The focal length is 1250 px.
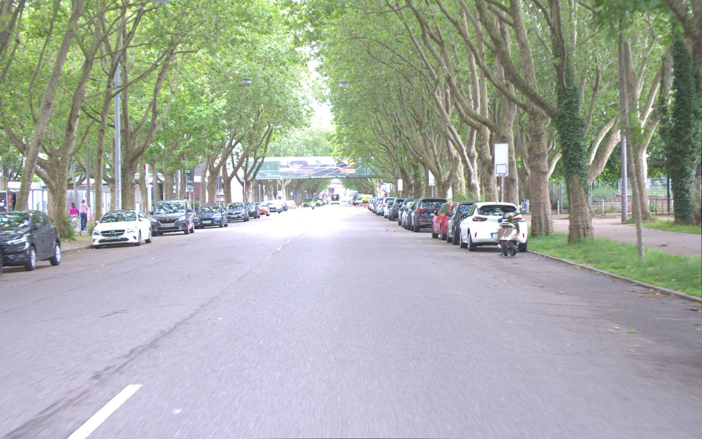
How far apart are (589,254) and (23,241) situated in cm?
1449

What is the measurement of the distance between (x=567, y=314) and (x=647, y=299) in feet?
11.2

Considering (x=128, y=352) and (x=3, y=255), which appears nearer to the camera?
(x=128, y=352)

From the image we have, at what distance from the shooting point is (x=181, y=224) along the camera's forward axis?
60908 mm

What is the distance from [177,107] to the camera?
7933 centimetres

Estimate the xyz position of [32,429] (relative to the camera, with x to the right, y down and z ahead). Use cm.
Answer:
(-207, 140, 821)

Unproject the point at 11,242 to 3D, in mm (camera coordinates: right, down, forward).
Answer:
(-7530, 614, 27965)

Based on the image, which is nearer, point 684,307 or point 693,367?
point 693,367

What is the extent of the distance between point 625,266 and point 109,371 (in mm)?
18377

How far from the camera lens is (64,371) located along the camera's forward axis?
36.2 feet

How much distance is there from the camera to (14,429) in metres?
8.30

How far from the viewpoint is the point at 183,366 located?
11239mm

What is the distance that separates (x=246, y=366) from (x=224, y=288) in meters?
9.82

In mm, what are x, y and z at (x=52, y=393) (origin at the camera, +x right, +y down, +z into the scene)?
(-2299, 1376, 9713)

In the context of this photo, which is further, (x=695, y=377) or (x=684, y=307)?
(x=684, y=307)

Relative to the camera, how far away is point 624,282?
78.3 ft

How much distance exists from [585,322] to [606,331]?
1026 millimetres

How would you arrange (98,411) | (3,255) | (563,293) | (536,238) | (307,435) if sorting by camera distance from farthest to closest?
(536,238), (3,255), (563,293), (98,411), (307,435)

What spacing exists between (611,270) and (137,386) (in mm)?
18301

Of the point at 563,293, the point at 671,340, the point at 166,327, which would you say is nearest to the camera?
the point at 671,340

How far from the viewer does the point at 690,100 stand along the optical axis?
50792 mm

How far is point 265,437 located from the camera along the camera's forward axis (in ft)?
26.4

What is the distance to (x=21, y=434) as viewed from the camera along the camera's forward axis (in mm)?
8055
